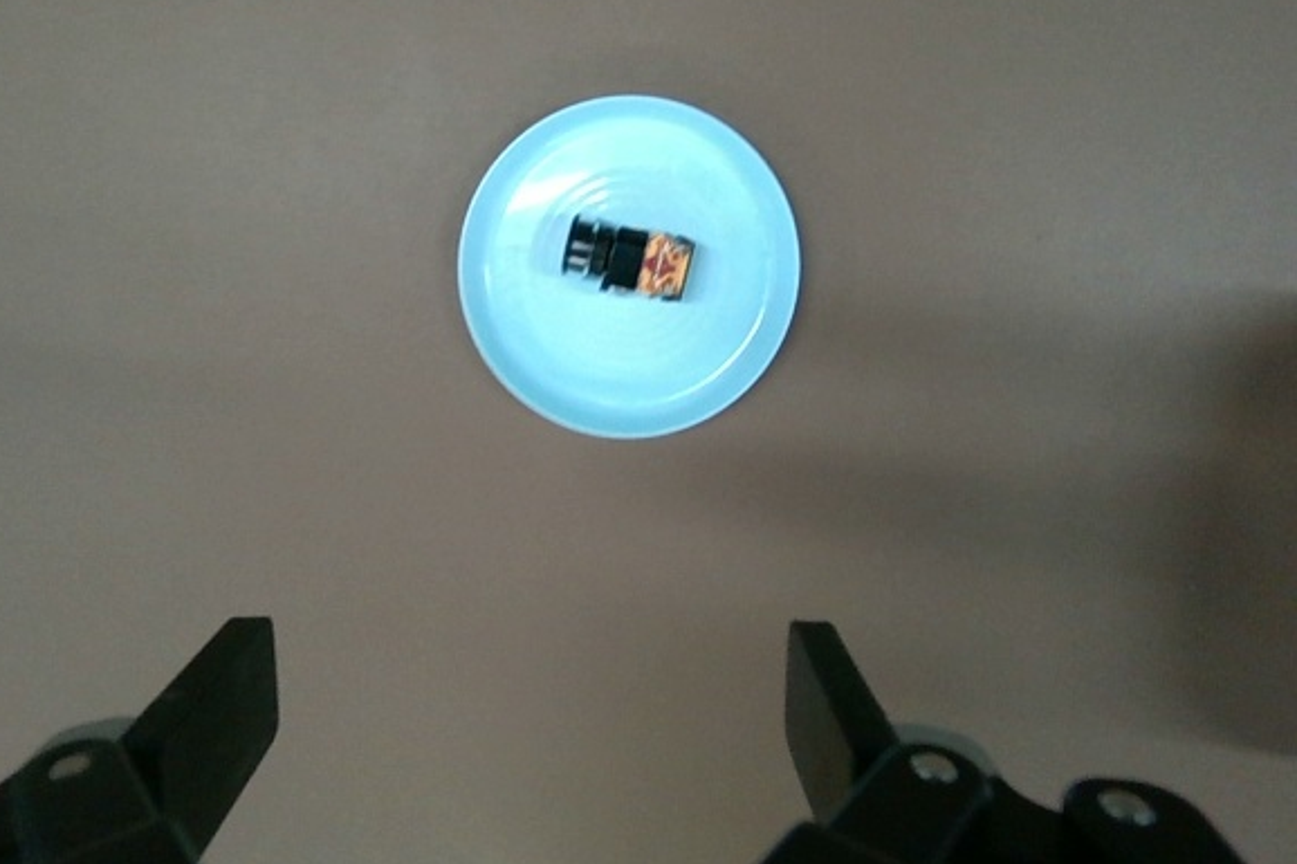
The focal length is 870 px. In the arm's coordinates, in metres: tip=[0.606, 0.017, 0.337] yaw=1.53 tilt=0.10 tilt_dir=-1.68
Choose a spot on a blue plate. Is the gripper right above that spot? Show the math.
Blue plate: at (615, 364)
Where the gripper would land: (628, 401)
Error right in the picture ≈ -0.007 m
Error up in the picture ≈ 0.021 m
Picture right, in the arm's axes = (cos(yaw), sin(yaw)) = (cos(1.53), sin(1.53)) = (0.041, 0.999)
Picture up, in the arm's axes = (-sin(yaw), cos(yaw)) = (-0.999, 0.041)
Move = error right × picture right + error up × picture up = -0.007 × (0.041, 0.999) + 0.021 × (-0.999, 0.041) = (-0.021, -0.006) m
Target = tip + move = (0.606, 0.017) + (-0.021, -0.006) = (0.585, 0.011) m
Length of the move = √((-0.021)² + (-0.006)²) = 0.022 m
Lined up (within 0.02 m)? 0.022 ≥ 0.02, so no
